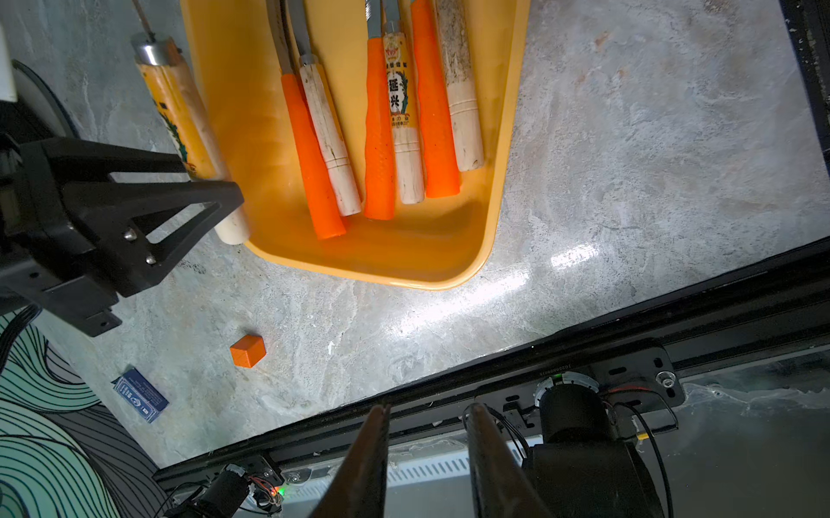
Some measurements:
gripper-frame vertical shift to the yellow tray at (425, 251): Down 0.033 m.
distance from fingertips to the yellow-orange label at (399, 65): 0.239 m.
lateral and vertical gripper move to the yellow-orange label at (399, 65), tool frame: Left 0.022 m and up 0.111 m.
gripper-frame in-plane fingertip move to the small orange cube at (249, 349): Left 0.242 m and down 0.199 m.
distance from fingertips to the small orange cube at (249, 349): 0.394 m.
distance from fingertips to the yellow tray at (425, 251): 0.193 m.
